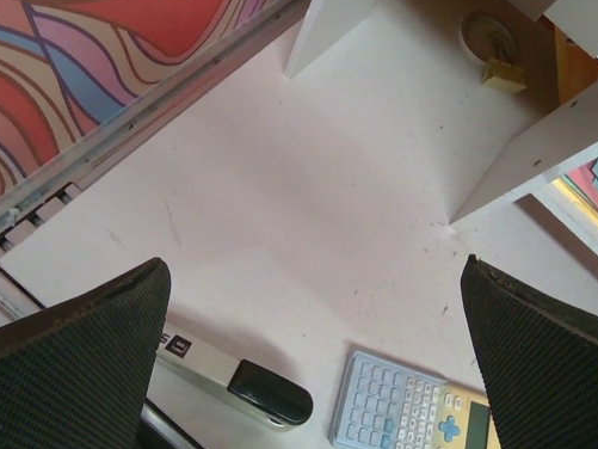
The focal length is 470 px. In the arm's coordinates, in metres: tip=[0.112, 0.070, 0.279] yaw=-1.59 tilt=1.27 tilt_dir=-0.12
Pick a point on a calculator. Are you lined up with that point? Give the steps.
Calculator: at (400, 414)
Where the gripper would land if lowered vertically: (219, 344)
Offset right in the picture ≈ 0.163 m
Offset up in the picture ≈ -0.052 m
Picture right, in the arm's axes = (cos(yaw), sin(yaw)) = (cos(-1.59), sin(-1.59)) = (-0.019, -1.000)
Picture up, in the arm's axes = (-sin(yaw), cos(yaw)) = (1.000, -0.019)
Move = offset right · picture right + offset up · picture up = 0.163 · (-0.019, -1.000) + (-0.052) · (1.000, -0.019) = (-0.055, -0.162) m
Target = tip + move = (0.112, 0.070) + (-0.055, -0.162) = (0.057, -0.092) m
Distance to move = √((-0.055)² + (-0.162)²) = 0.171 m
Lined up (within 0.02 m)? 0.171 ≥ 0.02, so no
